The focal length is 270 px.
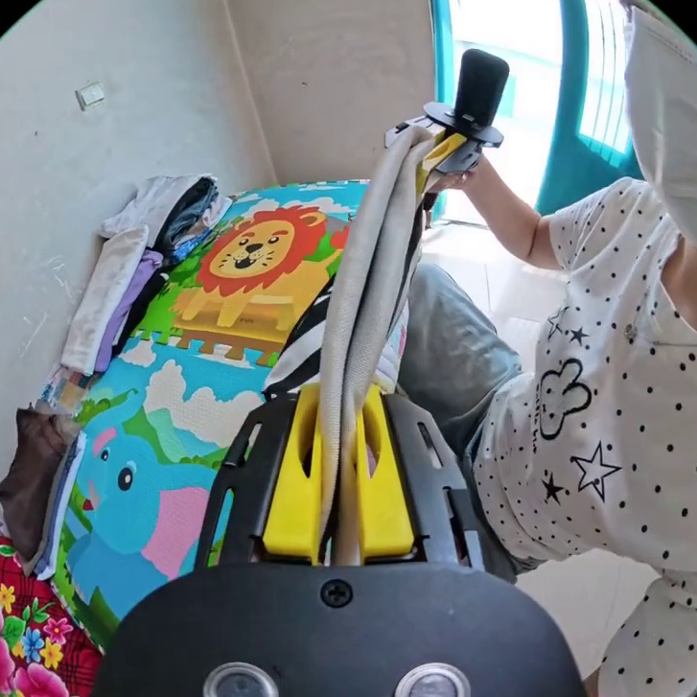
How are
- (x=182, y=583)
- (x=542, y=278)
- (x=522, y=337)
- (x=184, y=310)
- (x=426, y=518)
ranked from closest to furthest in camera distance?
(x=182, y=583) < (x=426, y=518) < (x=184, y=310) < (x=522, y=337) < (x=542, y=278)

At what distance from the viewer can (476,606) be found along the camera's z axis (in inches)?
1.38

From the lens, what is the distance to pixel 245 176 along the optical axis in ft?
5.555

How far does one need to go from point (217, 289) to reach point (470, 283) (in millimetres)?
1641

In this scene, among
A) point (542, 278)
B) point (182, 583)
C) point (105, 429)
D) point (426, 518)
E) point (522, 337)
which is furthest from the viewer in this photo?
point (542, 278)

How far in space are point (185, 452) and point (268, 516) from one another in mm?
532

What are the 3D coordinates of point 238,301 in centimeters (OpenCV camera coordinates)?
(-29.4, -13.1, 68.4)

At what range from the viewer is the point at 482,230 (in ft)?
6.919

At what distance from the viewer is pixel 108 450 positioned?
477mm

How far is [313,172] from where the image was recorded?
1937 millimetres

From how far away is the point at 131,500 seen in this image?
0.401 m

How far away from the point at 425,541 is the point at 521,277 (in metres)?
2.192

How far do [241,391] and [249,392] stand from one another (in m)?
0.022

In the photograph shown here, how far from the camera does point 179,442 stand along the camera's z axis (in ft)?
1.560

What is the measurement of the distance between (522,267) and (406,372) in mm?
1705

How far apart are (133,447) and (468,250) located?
2.317 m

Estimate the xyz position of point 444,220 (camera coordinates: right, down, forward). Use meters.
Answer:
(0.851, -1.155, 2.205)

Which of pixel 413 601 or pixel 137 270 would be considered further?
pixel 137 270

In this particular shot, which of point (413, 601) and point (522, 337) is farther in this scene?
point (522, 337)

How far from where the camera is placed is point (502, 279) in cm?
176.0

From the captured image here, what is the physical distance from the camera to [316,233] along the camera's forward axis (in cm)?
80.0

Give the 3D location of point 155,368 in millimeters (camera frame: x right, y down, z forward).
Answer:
(-509, 40, 603)

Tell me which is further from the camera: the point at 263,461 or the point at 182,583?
the point at 263,461
